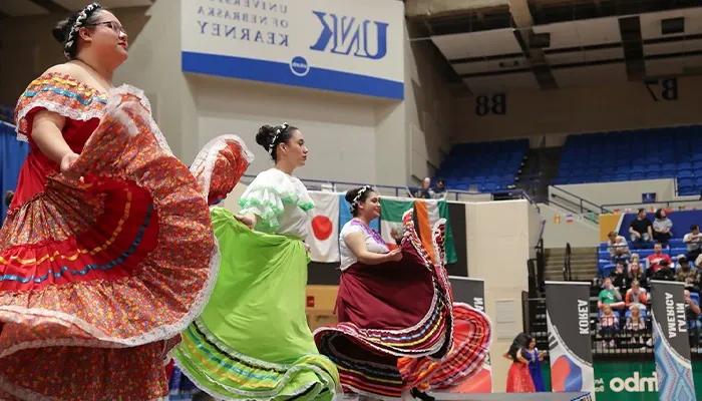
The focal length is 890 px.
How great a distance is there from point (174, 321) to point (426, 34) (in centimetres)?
1583

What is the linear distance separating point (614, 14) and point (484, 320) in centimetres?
1241

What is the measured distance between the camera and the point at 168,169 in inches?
97.1

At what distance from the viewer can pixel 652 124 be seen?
20.2 metres

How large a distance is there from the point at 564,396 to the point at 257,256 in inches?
103

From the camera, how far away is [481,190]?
58.5ft

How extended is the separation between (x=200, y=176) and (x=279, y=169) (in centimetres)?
142

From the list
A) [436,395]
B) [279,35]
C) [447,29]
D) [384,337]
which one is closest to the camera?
[384,337]

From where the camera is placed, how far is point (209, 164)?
3100 mm

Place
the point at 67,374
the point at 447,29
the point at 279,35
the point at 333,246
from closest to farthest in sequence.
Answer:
the point at 67,374, the point at 333,246, the point at 279,35, the point at 447,29

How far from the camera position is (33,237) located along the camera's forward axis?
8.09ft

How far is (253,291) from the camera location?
13.3ft

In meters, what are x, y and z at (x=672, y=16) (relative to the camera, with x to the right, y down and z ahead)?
(5.95, -3.41, 16.52)

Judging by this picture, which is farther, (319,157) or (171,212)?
(319,157)

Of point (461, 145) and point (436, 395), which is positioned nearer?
point (436, 395)

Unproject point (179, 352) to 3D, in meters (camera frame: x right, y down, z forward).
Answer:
(-0.74, 0.66, 3.86)

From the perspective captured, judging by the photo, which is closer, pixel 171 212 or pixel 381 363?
pixel 171 212

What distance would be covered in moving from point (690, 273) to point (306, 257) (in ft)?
27.1

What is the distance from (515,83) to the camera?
807 inches

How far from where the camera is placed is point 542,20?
1733 centimetres

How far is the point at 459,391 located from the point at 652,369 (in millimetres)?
2923

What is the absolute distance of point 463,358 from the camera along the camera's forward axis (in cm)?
583

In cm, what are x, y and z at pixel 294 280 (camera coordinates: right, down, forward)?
(-26, 37, 411)
